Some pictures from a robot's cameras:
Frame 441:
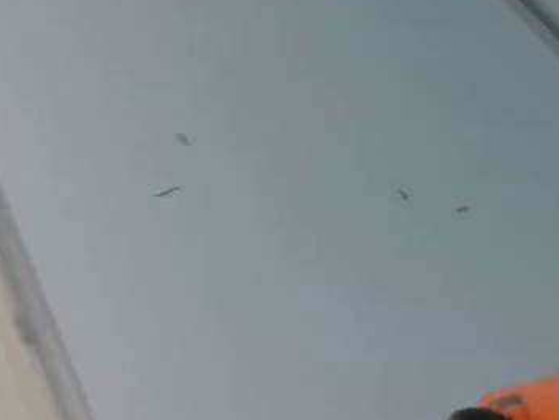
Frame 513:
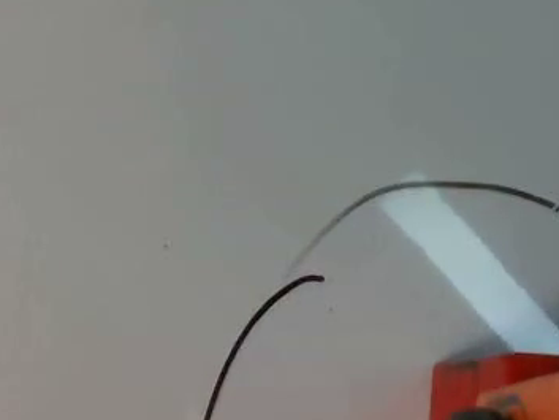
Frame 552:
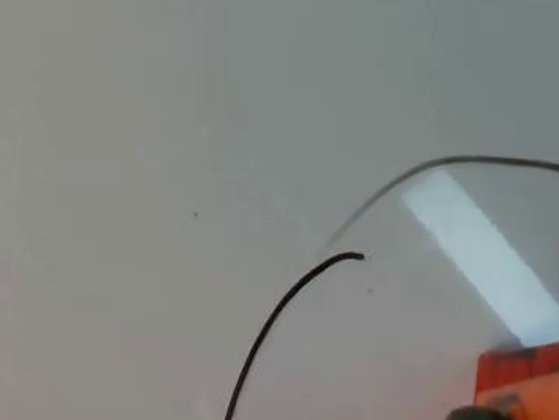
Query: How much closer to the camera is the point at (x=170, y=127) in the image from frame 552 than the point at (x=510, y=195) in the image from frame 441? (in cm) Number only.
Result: 35.8
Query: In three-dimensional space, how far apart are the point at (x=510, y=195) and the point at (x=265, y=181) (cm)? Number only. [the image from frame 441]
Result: 14.4
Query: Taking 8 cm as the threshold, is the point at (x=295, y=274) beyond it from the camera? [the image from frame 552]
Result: Yes.
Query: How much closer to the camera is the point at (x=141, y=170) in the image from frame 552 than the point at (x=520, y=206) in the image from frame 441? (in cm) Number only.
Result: 35.5
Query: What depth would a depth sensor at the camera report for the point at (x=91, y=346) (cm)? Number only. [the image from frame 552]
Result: 19.2
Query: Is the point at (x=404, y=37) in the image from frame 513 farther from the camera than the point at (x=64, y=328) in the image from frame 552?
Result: Yes.
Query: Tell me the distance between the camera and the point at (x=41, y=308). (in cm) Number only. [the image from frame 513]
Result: 21.0
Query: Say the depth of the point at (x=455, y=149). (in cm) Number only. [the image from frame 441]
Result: 58.3
